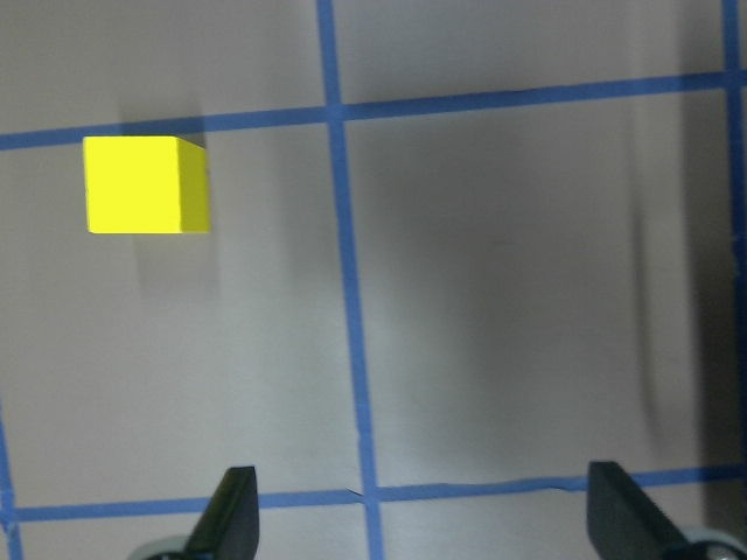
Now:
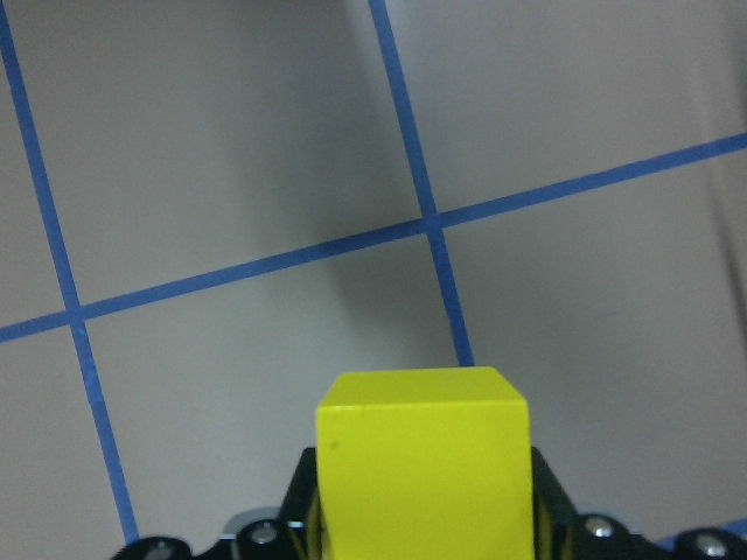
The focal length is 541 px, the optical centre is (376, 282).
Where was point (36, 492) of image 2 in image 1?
out of view
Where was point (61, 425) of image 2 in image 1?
out of view
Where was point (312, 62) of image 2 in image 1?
out of view
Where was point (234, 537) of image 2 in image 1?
on the gripper
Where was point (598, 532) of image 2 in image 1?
on the gripper
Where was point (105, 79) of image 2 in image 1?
out of view
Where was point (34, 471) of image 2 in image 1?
out of view
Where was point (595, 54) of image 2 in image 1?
out of view
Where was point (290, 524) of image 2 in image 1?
on the gripper
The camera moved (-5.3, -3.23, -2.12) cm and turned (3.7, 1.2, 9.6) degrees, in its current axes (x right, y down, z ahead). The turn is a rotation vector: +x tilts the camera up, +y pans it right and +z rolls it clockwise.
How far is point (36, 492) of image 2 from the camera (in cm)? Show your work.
Match in image 1: out of view, so can't triangulate
Depth ≈ 35.1 cm
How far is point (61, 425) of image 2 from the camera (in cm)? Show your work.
Match in image 1: out of view, so can't triangulate
Depth ≈ 35.1 cm
